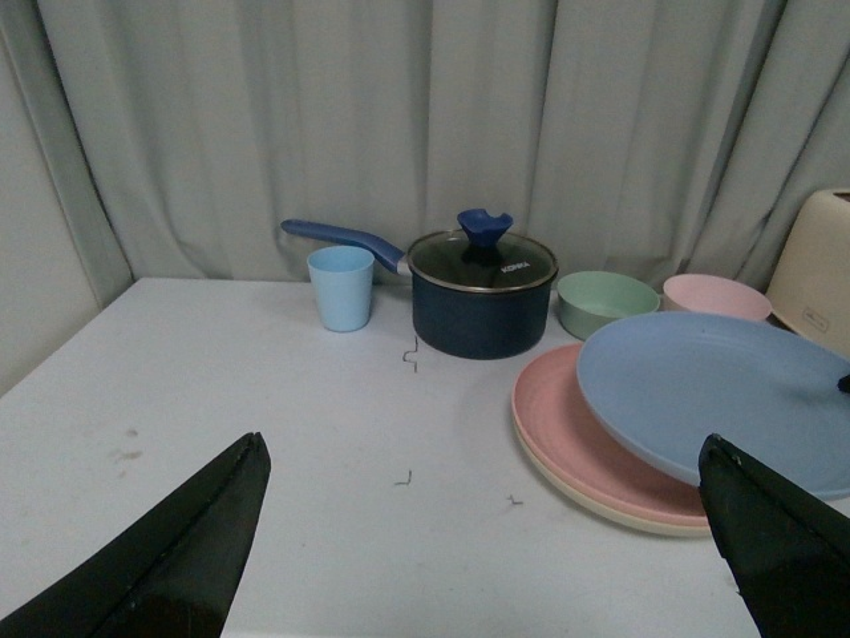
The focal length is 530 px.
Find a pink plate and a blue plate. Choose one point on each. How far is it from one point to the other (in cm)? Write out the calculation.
Pink plate: pixel (574, 452), depth ~ 44.6 cm
Blue plate: pixel (668, 379), depth ~ 47.9 cm
Gap across the image ~ 11.2 cm
Depth gap = 47.9 - 44.6 = 3.3 cm
Straight-line distance = sqrt(gap across the image**2 + depth gap**2) = sqrt(11.2**2 + 3.3**2) = 11.7 cm
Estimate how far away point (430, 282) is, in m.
0.543
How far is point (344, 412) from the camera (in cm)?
49.9
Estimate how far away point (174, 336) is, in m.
0.610
